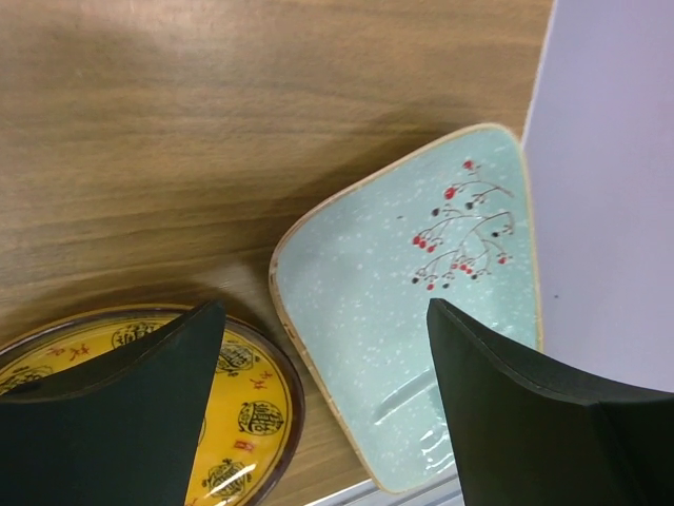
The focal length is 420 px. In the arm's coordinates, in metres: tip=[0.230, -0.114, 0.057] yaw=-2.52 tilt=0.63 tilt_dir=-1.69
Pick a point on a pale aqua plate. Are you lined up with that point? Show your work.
Pale aqua plate: pixel (436, 226)
Where the gripper would land if lowered vertically: (296, 279)
Error right in the image ≈ 0.079 m
Error up in the image ≈ 0.007 m
Image right, in the arm's axes = (cos(yaw), sin(yaw)) = (cos(-2.52), sin(-2.52)) = (-0.813, -0.582)
Image up, in the arm's axes = (-sin(yaw), cos(yaw)) = (0.582, -0.813)
Move = error right × image right + error up × image up = 0.079 × (-0.813, -0.582) + 0.007 × (0.582, -0.813) = (-0.060, -0.052) m
Target = tip + move = (0.230, -0.114) + (-0.060, -0.052) = (0.170, -0.166) m
Distance to move = √((-0.060)² + (-0.052)²) = 0.079 m
Lined up (within 0.02 m)? 0.079 ≥ 0.02, so no
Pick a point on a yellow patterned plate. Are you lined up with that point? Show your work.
Yellow patterned plate: pixel (254, 421)
Where the gripper would land if lowered vertically: (296, 279)
Error right in the image ≈ -0.021 m
Error up in the image ≈ -0.081 m
Image right, in the arm's axes = (cos(yaw), sin(yaw)) = (cos(-2.52), sin(-2.52)) = (-0.813, -0.582)
Image up, in the arm's axes = (-sin(yaw), cos(yaw)) = (0.582, -0.813)
Move = error right × image right + error up × image up = -0.021 × (-0.813, -0.582) + (-0.081) × (0.582, -0.813) = (-0.030, 0.078) m
Target = tip + move = (0.230, -0.114) + (-0.030, 0.078) = (0.200, -0.036) m
Distance to move = √((-0.030)² + 0.078²) = 0.084 m
Lined up (within 0.02 m)? 0.084 ≥ 0.02, so no
